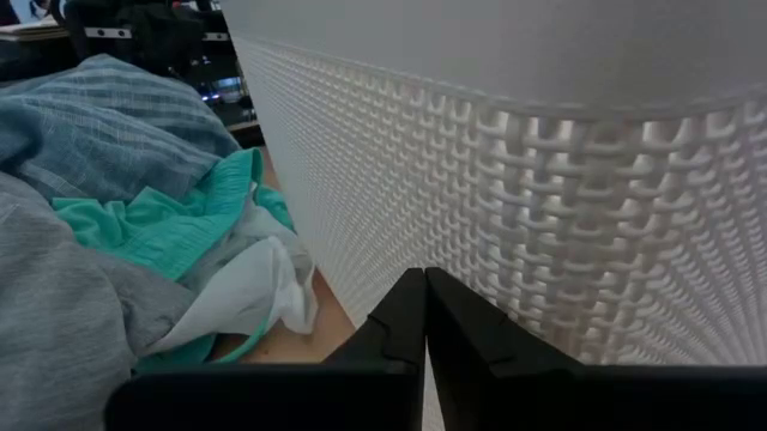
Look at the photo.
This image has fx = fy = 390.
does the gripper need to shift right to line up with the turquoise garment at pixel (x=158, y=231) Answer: nope
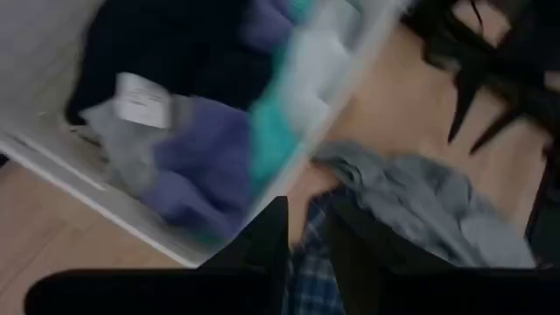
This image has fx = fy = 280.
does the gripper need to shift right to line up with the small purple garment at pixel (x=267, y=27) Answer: nope
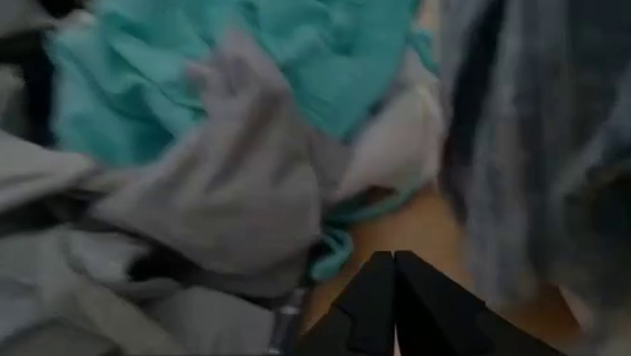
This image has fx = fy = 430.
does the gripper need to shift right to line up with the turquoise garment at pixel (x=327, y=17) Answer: nope
